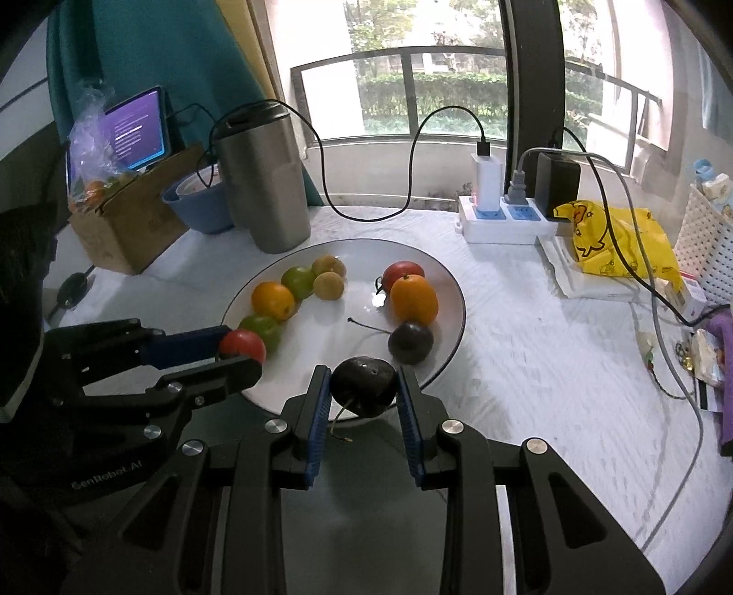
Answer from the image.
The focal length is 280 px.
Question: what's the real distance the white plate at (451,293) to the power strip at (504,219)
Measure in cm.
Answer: Approx. 13.5 cm

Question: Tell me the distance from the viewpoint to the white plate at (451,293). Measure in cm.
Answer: Approx. 19.1 cm

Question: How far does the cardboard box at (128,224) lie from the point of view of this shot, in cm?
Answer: Approx. 30.2 cm

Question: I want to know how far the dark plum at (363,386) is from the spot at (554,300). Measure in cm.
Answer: Approx. 19.2 cm

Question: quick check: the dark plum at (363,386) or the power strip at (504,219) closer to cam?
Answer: The dark plum

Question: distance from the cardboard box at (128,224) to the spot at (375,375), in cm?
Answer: Approx. 42.5 cm

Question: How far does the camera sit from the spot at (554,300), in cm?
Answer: Approx. 20.4 cm

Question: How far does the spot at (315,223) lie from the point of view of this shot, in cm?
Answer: Approx. 36.0 cm

